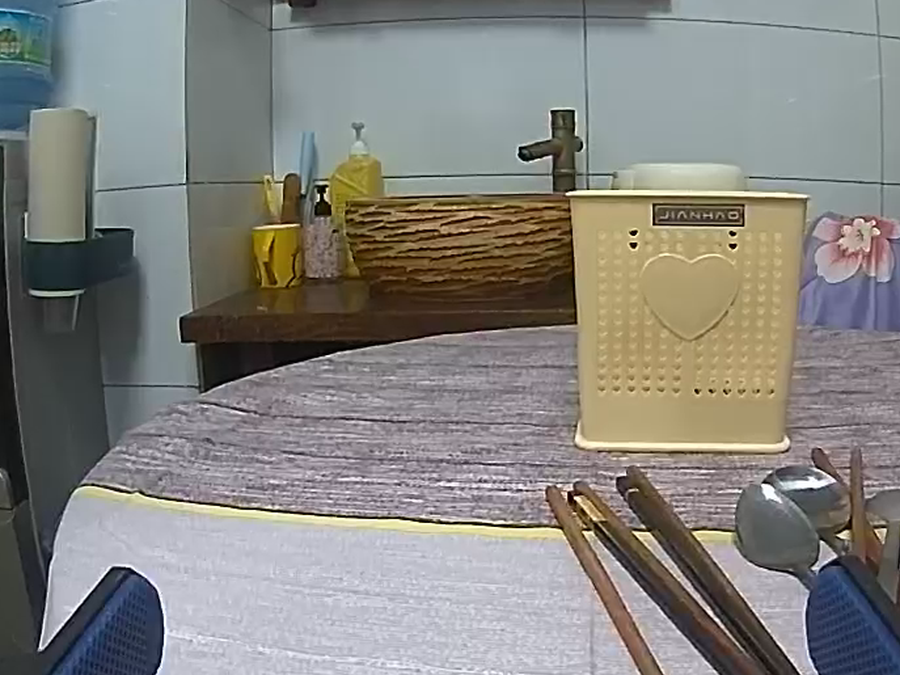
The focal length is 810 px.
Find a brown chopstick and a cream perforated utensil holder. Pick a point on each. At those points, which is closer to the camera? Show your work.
Brown chopstick: pixel (558, 503), depth ~ 39.1 cm
Cream perforated utensil holder: pixel (689, 291), depth ~ 45.4 cm
Comparison: 39.1 < 45.4
Closer to the camera: brown chopstick
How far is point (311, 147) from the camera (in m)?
1.438
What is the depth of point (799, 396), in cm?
57.9
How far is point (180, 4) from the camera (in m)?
1.045
